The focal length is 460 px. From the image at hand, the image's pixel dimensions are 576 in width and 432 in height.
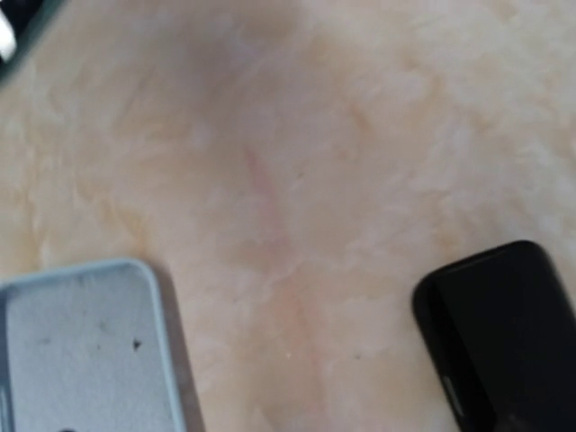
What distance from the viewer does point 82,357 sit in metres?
0.18

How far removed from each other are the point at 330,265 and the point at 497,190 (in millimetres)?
103

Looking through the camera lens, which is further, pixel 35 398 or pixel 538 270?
pixel 538 270

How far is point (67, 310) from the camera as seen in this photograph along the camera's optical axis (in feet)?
0.60

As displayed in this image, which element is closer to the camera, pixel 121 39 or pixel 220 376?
pixel 220 376

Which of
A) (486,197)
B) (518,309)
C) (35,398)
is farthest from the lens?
(486,197)

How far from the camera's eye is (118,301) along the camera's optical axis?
0.616 ft

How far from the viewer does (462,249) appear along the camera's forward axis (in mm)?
215

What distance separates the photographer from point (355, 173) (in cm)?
22.6

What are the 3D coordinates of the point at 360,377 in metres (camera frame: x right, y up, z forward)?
(0.032, -0.068, 0.185)

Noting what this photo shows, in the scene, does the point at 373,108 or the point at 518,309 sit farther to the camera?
the point at 373,108

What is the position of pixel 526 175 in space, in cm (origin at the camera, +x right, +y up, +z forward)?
(13.6, 2.3, 23.8)

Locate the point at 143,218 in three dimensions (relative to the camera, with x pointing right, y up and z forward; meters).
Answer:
(-0.064, -0.001, 0.205)

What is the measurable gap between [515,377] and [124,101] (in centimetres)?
23.2

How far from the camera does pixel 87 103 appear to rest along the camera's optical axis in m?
0.23

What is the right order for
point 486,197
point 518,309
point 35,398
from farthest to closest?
point 486,197, point 518,309, point 35,398

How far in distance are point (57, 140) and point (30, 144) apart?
15mm

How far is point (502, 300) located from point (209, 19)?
223mm

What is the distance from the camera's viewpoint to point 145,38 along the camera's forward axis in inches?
9.87

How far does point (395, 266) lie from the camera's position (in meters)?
0.21

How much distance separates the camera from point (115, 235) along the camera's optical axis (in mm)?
201

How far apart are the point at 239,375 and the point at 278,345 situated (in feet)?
0.07

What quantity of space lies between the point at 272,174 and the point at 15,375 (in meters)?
0.15
